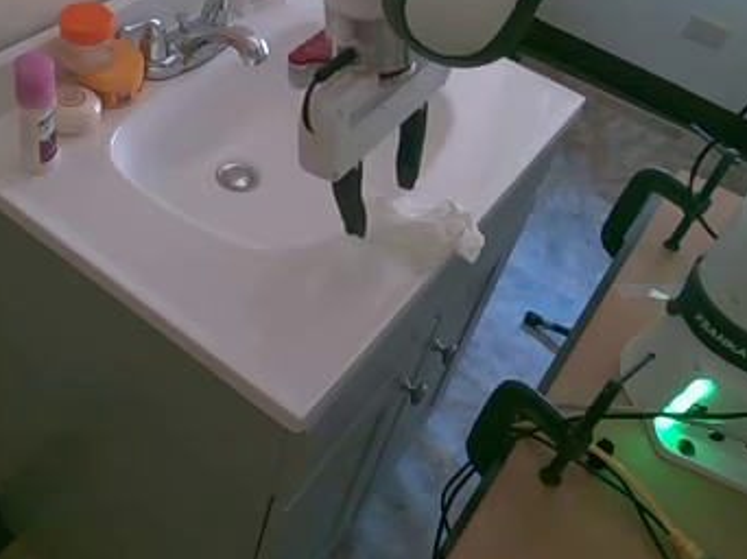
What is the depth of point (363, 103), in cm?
71.4
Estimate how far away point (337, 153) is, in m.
0.70
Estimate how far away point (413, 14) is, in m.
0.56
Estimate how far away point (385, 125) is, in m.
0.75
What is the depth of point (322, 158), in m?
0.70
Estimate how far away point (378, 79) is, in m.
0.71
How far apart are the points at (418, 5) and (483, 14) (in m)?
0.04
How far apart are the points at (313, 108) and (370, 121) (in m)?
0.07
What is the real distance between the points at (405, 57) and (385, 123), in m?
0.07
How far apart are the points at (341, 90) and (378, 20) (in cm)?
6.2
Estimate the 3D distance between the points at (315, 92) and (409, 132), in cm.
17.2
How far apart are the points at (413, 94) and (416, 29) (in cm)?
21.2
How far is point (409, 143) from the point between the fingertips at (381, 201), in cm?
6.4
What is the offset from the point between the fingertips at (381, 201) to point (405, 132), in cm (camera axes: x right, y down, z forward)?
2.1, -6.8, -1.4
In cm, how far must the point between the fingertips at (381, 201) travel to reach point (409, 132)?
7.4
